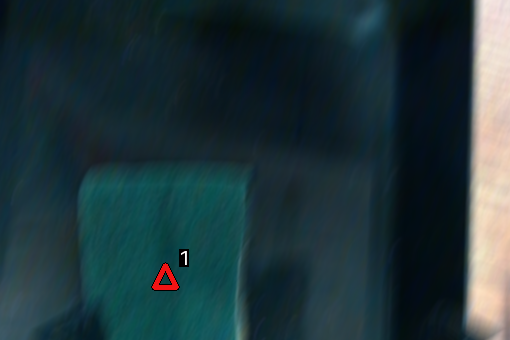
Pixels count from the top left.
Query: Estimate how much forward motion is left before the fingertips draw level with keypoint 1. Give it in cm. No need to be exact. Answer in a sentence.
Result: Counting only the direction the gripper points, keypoint 1 is ahead of the jaw tips by 3 centimeters.
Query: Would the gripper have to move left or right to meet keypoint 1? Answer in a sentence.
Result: To line up with keypoint 1, the gripper must shift left.
